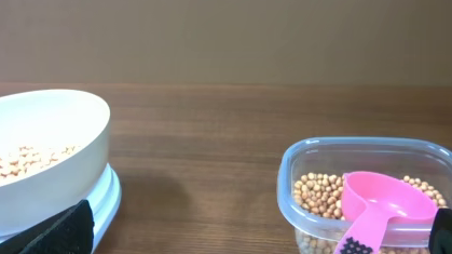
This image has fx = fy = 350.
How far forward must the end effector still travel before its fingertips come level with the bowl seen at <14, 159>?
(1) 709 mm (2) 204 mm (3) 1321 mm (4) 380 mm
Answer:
2
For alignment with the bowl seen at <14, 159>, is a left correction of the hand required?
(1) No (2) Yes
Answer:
2
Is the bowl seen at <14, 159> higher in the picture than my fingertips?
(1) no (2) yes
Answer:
2
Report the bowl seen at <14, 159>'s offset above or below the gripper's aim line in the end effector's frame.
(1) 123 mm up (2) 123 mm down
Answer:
2
